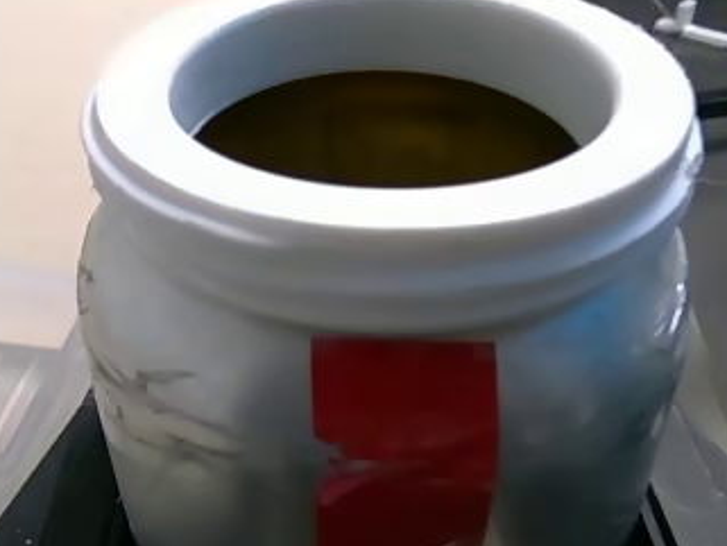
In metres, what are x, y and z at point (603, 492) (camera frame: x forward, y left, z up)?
(0.081, -0.022, -0.020)

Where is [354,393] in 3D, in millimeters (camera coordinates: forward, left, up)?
(70, 1, -9)

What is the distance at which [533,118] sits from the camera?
9.8cm

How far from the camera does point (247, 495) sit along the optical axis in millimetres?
75

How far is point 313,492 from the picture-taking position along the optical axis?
0.240 ft

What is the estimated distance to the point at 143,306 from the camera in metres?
0.08

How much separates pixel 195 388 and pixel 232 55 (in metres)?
0.04

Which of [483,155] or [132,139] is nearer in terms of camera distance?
[132,139]

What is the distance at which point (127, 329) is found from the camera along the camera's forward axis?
3.04 inches

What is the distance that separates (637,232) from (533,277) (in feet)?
0.03

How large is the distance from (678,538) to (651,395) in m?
0.02

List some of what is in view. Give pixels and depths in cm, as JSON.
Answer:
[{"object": "bottle", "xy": [587, 402], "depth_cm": 7.5}, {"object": "red strip", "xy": [404, 495], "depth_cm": 7.2}]

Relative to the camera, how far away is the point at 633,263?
75 mm

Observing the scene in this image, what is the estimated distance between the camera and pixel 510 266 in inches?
2.66

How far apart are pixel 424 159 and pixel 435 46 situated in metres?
0.01

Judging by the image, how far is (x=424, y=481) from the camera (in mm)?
71

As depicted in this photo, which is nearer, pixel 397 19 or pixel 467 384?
pixel 467 384
